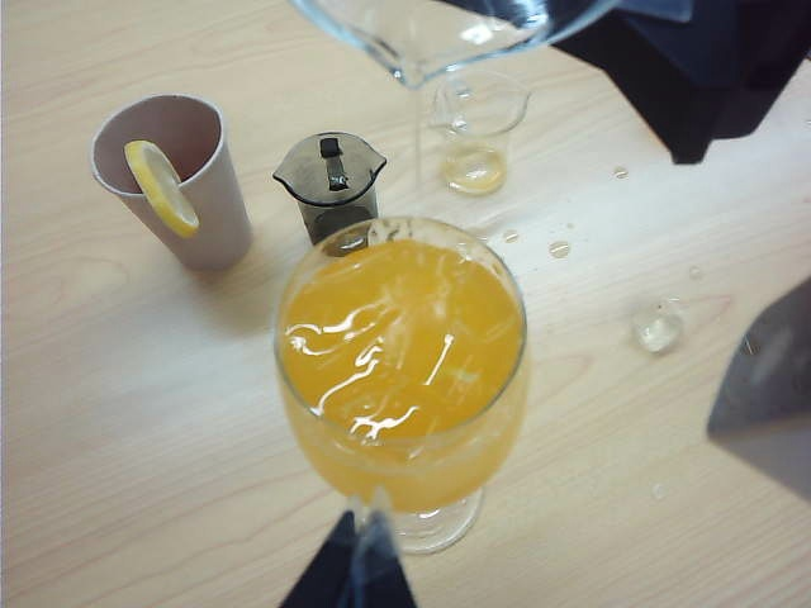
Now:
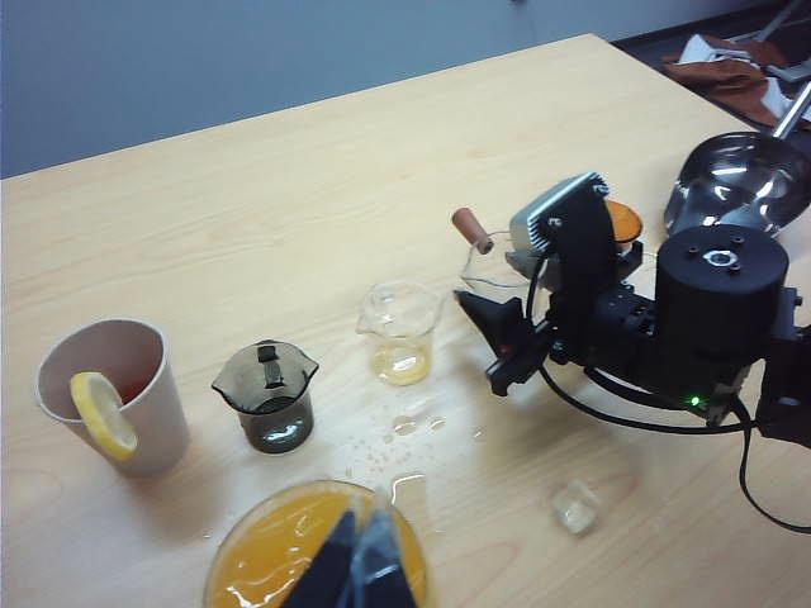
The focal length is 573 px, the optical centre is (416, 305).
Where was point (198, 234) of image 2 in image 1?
[253, 27]
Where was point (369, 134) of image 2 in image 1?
out of view
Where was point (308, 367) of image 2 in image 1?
[375, 163]
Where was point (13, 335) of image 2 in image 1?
[70, 127]
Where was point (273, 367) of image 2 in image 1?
[335, 165]
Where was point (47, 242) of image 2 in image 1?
[98, 33]
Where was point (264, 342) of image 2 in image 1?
[325, 134]
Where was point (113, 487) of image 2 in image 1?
[179, 278]
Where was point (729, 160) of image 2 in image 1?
out of view
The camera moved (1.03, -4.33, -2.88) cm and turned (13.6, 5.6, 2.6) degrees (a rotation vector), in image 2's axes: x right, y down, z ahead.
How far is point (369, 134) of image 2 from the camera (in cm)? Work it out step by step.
Match in image 1: out of view, so can't triangulate
Depth by eye ≈ 69.4 cm
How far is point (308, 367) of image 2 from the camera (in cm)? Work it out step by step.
Match in image 1: (375, 163)
Lens distortion: small
With the camera's turn undone = (375, 163) rotated by (-13.6, -5.6, -2.6) degrees = (317, 304)
Parallax in y = 304 - 367 = -63 px
Pixels from centre = 304 - 305 = -1 px
Depth = (focal length × move down - pixels from centre × move ahead) / parallax = (573 × (-4.33) - (-1) × (-2.88)) / (-63) = (-2481.09 - 2.88) / (-63) = -2483.97 / (-63) = 39.4 cm
